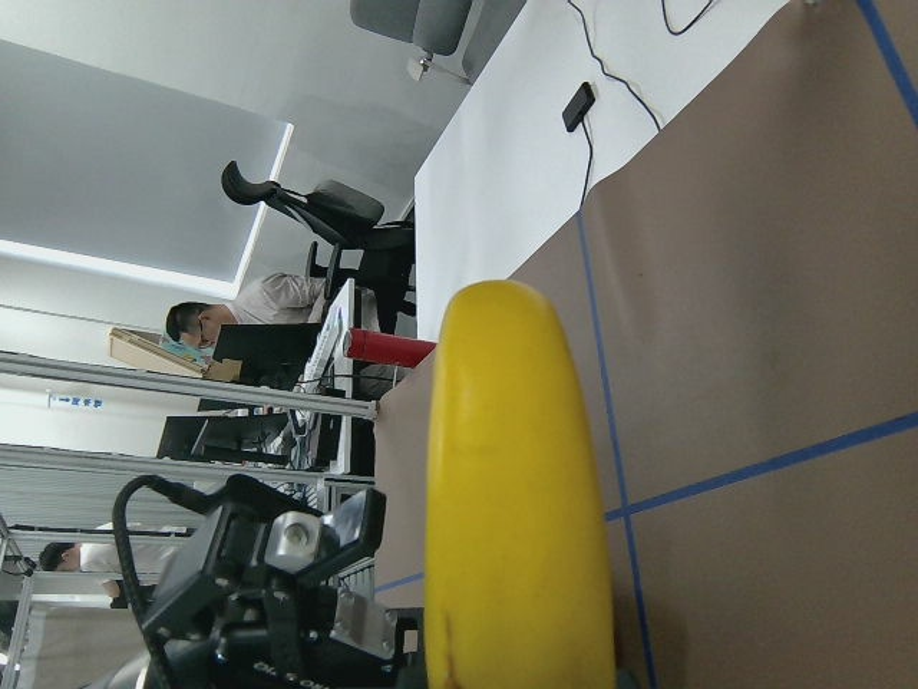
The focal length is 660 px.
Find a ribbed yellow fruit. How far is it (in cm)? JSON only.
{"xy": [518, 582], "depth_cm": 12.8}
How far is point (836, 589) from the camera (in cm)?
49.4
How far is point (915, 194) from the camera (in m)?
0.49
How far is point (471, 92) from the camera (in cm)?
157.8
